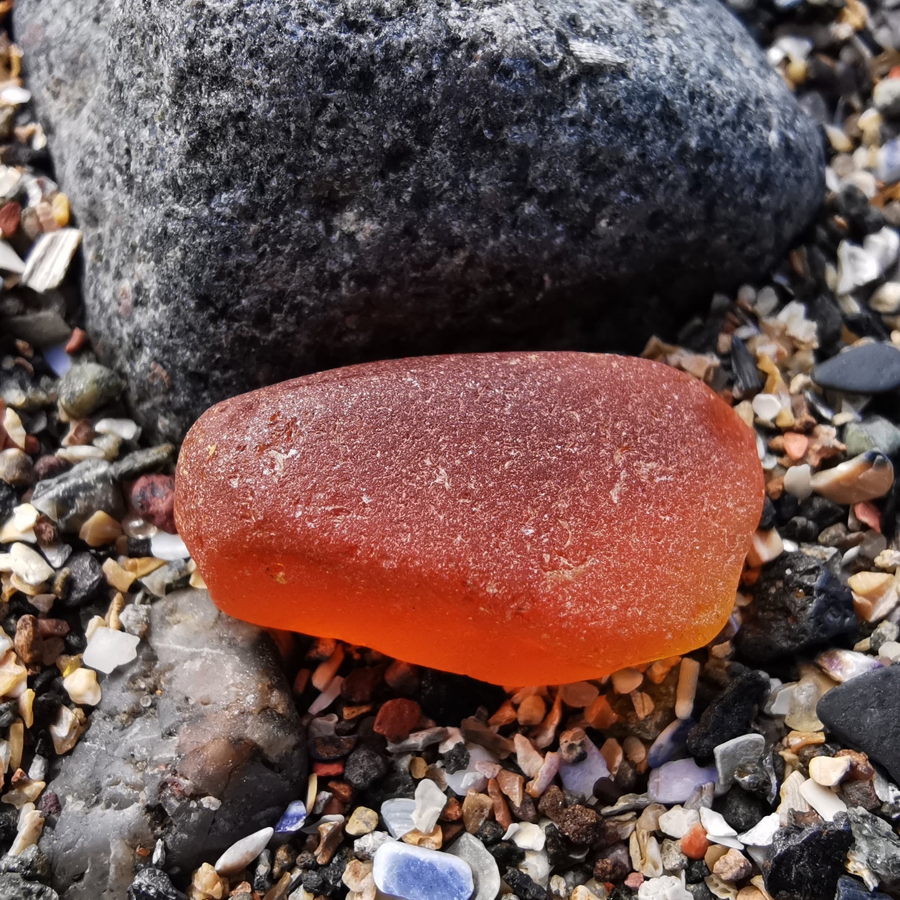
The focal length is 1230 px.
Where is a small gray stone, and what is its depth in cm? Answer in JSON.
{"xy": [87, 388], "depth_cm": 7.0}
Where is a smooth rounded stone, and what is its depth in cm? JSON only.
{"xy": [477, 511], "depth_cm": 5.9}
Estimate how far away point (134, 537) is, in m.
0.07
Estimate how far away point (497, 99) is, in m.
0.06
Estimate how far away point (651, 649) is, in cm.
5.9
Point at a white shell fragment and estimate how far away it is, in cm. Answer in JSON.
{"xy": [50, 259], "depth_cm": 7.2}
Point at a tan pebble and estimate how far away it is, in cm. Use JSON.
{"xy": [856, 479], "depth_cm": 6.6}
